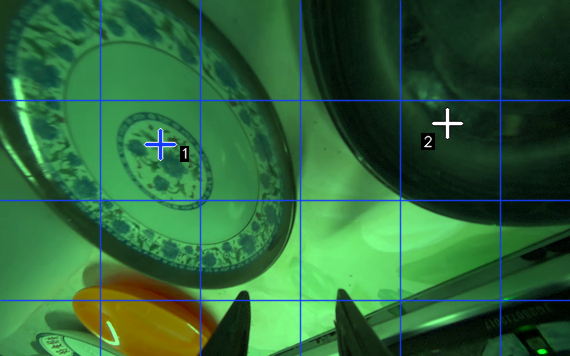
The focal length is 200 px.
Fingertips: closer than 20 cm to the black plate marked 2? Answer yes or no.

Yes

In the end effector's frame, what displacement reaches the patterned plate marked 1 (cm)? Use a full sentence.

Your fingertips get to the patterned plate marked 1 if you move the hand 6.5 cm left, 5.9 cm up and 4.1 cm forward.

